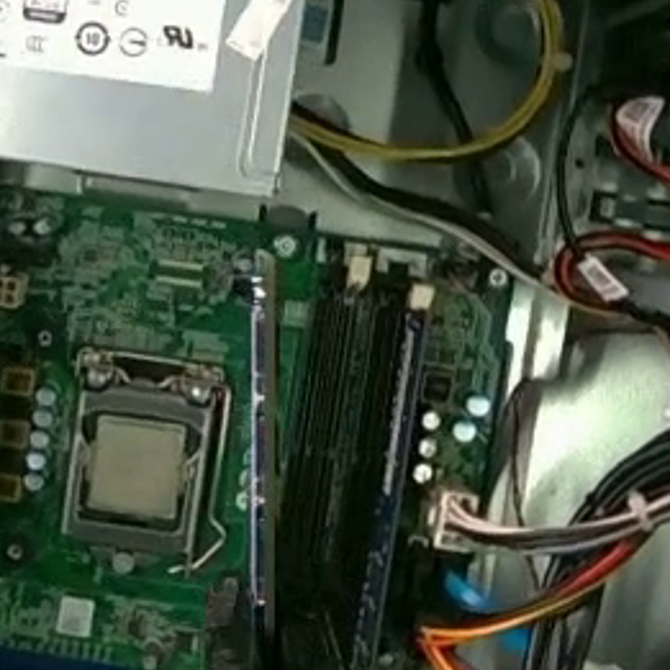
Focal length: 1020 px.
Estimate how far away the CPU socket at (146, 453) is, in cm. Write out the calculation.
Actual span ≈ 6.5 cm
Edge pixels: (137, 550), (156, 359)
Span in pixels = √((156 - 137)² + (550 - 359)²) = 192 px
Distance = focal length · actual span / span in pixels = 1020 · 6.5 / 192 = 34.5 cm
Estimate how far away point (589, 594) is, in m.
0.29
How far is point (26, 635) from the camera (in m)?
0.35
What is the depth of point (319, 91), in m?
0.35
